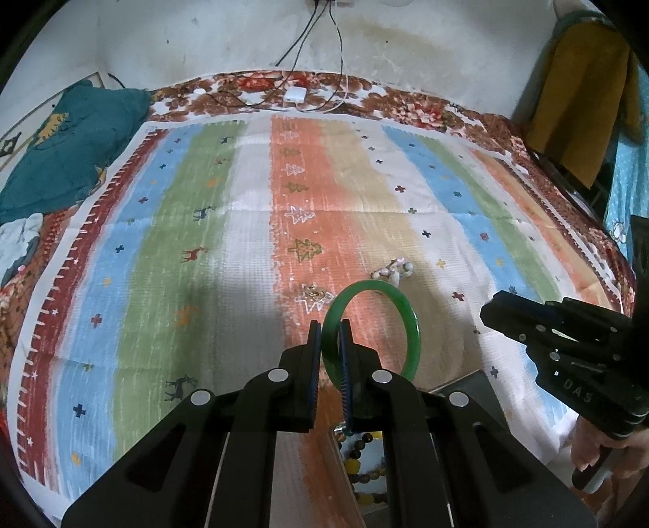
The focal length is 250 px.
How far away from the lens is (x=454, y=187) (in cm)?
49.0

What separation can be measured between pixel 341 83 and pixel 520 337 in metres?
0.972

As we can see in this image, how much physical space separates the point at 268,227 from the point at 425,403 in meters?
0.299

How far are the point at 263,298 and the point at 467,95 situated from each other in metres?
1.293

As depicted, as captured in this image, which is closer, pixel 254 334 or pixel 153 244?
pixel 254 334

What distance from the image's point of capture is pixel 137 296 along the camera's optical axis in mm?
229

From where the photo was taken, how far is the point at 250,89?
682 mm

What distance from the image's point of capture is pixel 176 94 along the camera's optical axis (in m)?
0.606

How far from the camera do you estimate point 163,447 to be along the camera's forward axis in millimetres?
41

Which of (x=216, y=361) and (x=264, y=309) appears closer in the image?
(x=216, y=361)

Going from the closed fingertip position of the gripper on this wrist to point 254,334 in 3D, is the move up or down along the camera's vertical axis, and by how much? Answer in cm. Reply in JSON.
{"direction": "down", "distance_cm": 3.0}

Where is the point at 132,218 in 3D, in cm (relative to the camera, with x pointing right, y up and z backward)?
(-31.2, 7.9, -30.0)

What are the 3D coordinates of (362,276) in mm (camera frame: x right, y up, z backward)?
(41, -10, -301)

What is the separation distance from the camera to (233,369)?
206mm

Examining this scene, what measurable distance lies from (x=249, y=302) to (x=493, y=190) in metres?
0.649

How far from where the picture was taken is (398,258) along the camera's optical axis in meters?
0.325

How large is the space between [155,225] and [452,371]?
43.3 centimetres

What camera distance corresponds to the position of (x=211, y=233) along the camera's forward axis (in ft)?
0.998

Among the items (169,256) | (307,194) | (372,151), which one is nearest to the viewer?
(169,256)

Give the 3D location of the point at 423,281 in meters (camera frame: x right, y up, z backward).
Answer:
(0.125, -0.017, -0.312)

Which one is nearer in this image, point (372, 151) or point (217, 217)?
point (217, 217)

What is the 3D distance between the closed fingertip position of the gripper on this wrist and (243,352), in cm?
12.7

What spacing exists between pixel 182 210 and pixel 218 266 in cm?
13.4

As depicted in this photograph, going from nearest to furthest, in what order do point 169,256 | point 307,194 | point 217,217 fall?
point 169,256 → point 217,217 → point 307,194

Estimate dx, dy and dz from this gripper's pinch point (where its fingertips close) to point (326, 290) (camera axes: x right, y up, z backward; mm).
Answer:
(-2, 10, -151)

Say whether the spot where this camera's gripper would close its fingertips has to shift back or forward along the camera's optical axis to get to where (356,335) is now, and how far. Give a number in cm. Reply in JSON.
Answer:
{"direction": "forward", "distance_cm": 12.2}

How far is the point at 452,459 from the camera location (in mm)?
45
